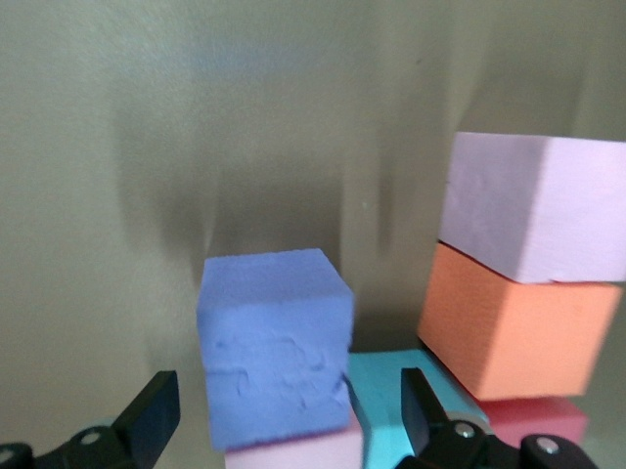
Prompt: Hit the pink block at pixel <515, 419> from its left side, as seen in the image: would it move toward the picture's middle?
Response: No.

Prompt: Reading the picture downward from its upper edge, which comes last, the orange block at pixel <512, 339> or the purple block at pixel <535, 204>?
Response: The orange block.

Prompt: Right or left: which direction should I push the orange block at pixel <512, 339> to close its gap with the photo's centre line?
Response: Left.

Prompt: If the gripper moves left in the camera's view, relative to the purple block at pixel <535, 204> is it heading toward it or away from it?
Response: Away from it.

